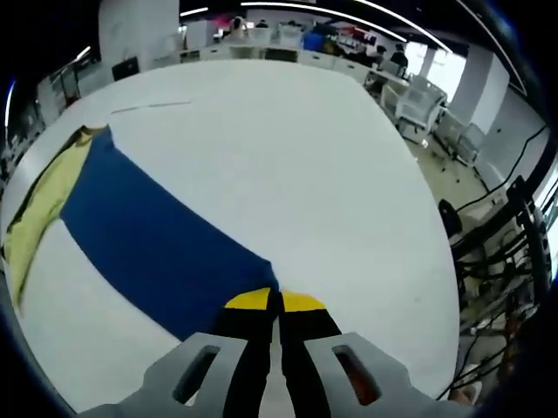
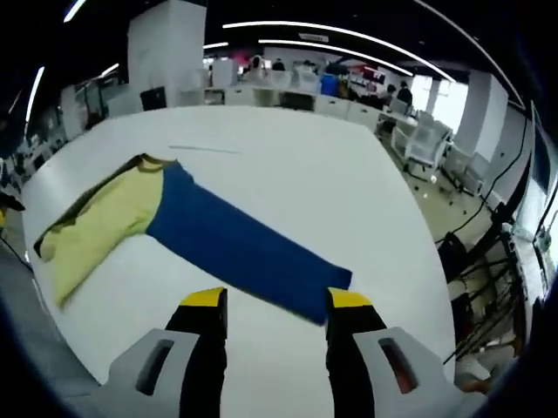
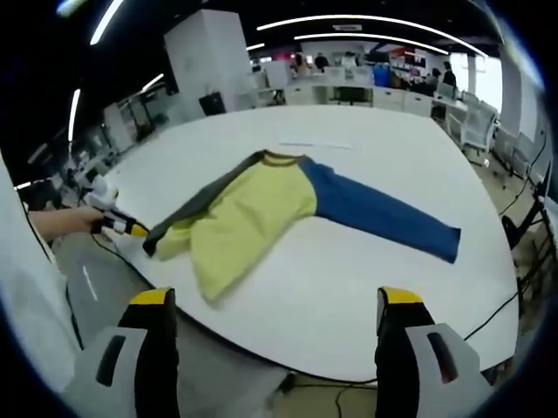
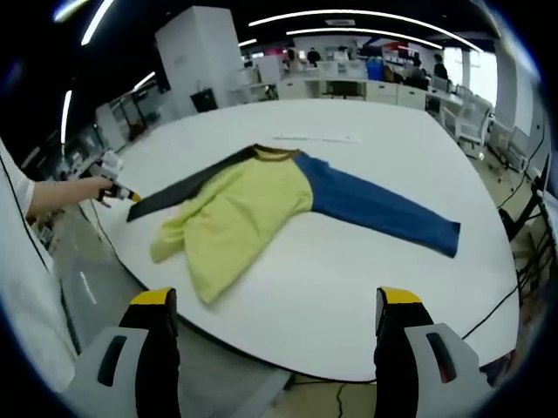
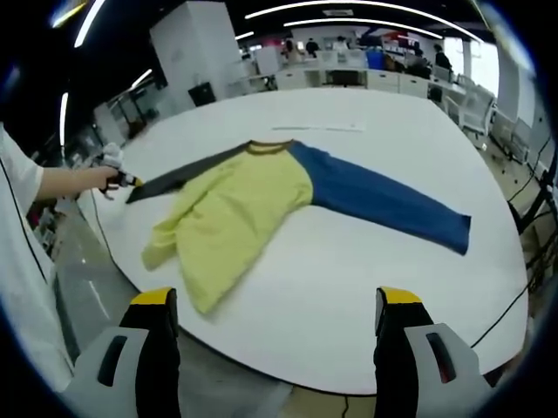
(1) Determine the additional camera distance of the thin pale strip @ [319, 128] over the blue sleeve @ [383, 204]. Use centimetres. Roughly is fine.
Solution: 23
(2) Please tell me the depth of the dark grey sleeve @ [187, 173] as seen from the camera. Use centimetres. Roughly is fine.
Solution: 49
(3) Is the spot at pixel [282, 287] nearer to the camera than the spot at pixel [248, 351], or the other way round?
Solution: spot at pixel [248, 351]
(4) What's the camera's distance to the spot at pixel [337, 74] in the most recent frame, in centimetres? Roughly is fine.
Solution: 242
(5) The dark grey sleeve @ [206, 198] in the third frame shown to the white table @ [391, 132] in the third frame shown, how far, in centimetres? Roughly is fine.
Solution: 71
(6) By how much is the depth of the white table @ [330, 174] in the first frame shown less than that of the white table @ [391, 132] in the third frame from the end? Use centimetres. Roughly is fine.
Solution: 38
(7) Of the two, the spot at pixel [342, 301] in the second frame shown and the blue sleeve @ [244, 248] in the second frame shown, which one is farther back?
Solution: blue sleeve @ [244, 248] in the second frame shown
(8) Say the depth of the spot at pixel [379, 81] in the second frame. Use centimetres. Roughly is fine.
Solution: 345
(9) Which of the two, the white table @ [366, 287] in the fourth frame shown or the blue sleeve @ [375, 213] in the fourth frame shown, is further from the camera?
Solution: blue sleeve
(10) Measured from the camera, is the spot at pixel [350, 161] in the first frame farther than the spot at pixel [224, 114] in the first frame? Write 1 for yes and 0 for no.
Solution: 0
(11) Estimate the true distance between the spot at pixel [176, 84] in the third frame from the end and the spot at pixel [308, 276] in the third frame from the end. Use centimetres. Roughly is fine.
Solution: 382
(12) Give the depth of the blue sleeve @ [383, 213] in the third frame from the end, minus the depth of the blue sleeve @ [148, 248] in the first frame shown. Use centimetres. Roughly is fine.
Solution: 19
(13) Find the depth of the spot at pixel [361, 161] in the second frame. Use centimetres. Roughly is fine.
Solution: 50
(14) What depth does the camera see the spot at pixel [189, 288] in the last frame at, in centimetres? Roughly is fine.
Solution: 23
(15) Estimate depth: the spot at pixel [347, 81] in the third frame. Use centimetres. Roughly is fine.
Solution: 181
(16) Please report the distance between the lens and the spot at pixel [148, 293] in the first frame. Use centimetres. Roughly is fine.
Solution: 11
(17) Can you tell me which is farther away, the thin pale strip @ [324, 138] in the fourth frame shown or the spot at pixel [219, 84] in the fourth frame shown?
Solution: spot at pixel [219, 84] in the fourth frame shown
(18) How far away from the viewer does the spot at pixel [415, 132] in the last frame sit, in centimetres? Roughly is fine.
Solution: 41
